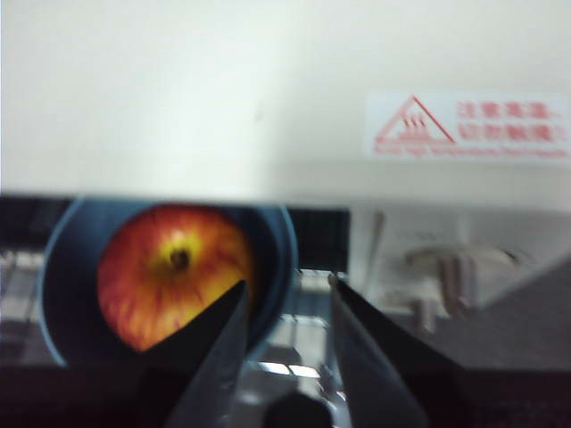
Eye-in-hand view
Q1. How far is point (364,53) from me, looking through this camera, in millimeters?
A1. 126 millimeters

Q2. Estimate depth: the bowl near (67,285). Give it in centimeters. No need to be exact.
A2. 19 centimeters

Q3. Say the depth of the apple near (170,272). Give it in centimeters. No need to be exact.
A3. 17 centimeters

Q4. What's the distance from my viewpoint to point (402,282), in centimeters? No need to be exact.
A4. 18 centimeters

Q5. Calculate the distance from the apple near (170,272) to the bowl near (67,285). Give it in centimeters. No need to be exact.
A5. 6 centimeters

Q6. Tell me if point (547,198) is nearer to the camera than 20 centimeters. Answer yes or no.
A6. yes

